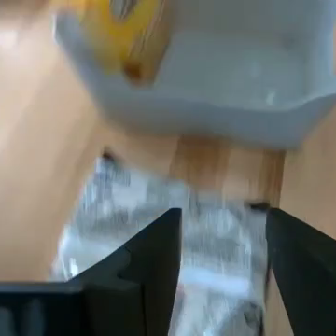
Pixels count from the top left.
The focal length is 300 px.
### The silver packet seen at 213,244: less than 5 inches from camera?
No

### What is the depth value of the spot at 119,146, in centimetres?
Approx. 25 centimetres

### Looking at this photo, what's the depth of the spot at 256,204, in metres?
Approx. 0.22 metres

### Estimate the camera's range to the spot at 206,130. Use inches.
Approx. 9 inches

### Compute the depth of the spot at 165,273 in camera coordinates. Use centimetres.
Approx. 8 centimetres

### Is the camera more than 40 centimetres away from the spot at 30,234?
No

